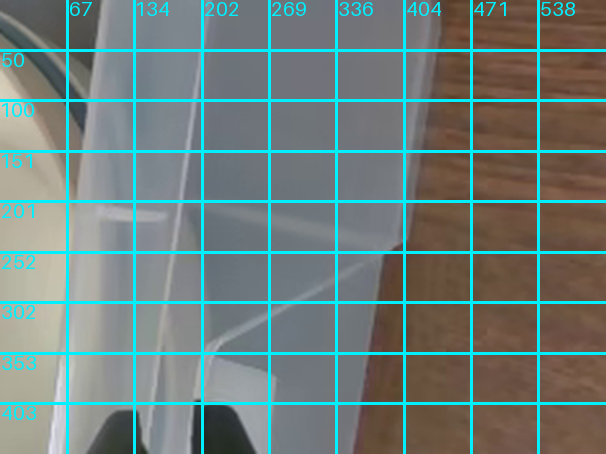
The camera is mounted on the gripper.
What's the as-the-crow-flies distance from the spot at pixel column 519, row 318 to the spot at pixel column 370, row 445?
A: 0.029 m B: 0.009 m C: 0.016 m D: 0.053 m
D
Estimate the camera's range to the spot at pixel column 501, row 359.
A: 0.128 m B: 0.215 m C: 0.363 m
B
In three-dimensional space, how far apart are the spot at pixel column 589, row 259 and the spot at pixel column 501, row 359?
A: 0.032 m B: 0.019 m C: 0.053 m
A
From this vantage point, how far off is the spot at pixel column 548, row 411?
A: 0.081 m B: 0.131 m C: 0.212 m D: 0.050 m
C
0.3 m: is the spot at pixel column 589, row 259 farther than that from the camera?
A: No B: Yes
A
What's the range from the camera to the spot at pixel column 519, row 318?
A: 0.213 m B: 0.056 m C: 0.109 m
A
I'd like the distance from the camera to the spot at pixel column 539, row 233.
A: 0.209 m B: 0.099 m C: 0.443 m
A
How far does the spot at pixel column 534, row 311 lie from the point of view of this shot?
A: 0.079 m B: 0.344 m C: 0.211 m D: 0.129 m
C
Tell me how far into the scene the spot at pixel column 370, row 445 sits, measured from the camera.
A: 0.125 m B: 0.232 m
B
